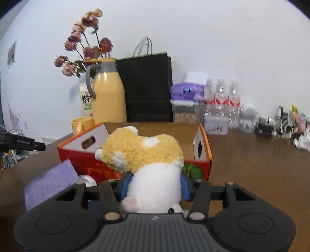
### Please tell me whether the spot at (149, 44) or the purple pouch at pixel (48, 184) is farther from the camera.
the spot at (149, 44)

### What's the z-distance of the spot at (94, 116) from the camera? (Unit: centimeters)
52.8 cm

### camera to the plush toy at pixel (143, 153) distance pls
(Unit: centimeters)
14.0 cm

